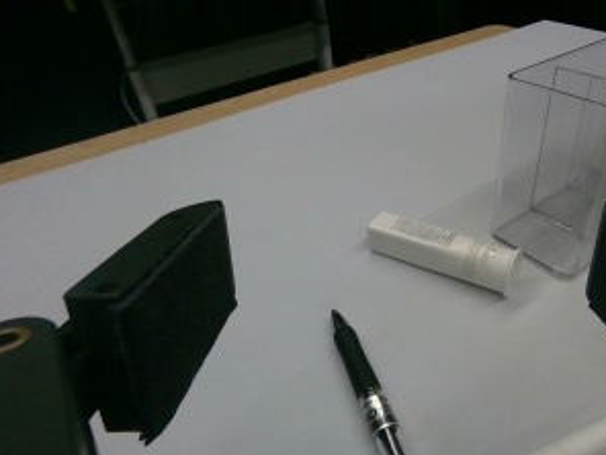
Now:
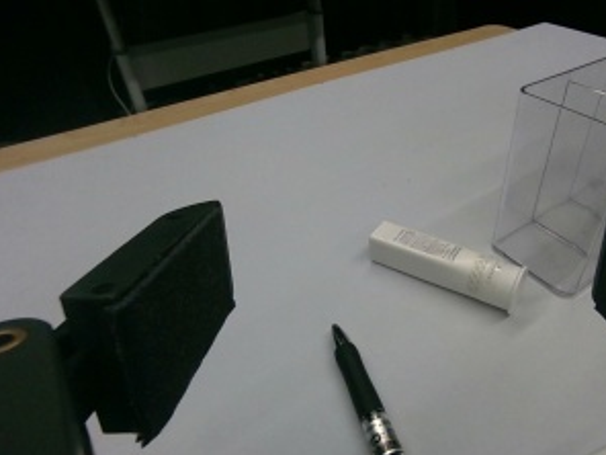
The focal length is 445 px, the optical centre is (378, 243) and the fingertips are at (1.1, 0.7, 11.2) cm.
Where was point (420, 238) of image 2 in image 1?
[417, 226]
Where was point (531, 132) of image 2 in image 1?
[522, 117]
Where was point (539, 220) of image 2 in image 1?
[538, 208]
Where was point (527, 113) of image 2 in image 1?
[517, 98]
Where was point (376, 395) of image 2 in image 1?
[373, 374]
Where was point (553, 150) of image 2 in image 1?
[547, 135]
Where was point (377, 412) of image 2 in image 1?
[374, 389]
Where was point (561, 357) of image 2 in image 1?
[558, 336]
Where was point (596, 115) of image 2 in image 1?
[588, 96]
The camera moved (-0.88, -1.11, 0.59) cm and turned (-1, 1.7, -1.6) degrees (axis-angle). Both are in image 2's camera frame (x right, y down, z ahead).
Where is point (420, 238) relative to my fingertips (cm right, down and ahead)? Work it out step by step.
Same point in image 1: (417, 226)
Lens distortion: small
Corrected for the turn = (417, 226) rotated by (1, -1.7, 1.6) degrees = (404, 219)
Disparity in y = 219 − 238 = -19 px
Pixels from centre = 219 − 243 = -24 px
Depth = (focal length × move down − pixels from centre × move ahead) ÷ disparity = (445 × (-1.11) − (-24) × 0.59) ÷ (-19) = (-493.95 − (-14.16)) ÷ (-19) = -479.79 ÷ (-19) = 25.3 cm
Right of the camera = (x − centre x) × depth ÷ focal length = (420 − 378) × 25.3 ÷ 445 = 2.4 cm
Down from the camera = (y − centre y) × depth ÷ focal length = (238 − 243) × 25.3 ÷ 445 = -0.3 cm
From the fingertips = (right, down, depth) − fingertips = (2.4, -0.3, 25.3) − (1.1, 0.7, 11.2) = (1.3, -1.0, 14.1) cm
Between the fingers? no
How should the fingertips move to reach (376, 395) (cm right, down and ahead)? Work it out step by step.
Same point in image 1: (373, 374)
Lens distortion: small
Corrected for the turn = (373, 374) rotated by (1, -1.7, 1.6) degrees = (356, 365)
Disparity in y = 365 − 395 = -30 px
Pixels from centre = 365 − 243 = 122 px
Depth = (focal length × move down − pixels from centre × move ahead) ÷ disparity = (445 × (-1.11) − 122 × 0.59) ÷ (-30) = (-493.95 − 71.98) ÷ (-30) = -565.93 ÷ (-30) = 18.9 cm
Right of the camera = (x − centre x) × depth ÷ focal length = (376 − 378) × 18.9 ÷ 445 = -0.1 cm
Down from the camera = (y − centre y) × depth ÷ focal length = (395 − 243) × 18.9 ÷ 445 = 6.5 cm
From the fingertips = (right, down, depth) − fingertips = (-0.1, 6.5, 18.9) − (1.1, 0.7, 11.2) = (-1.2, 5.8, 7.7) cm
Between the fingers? no
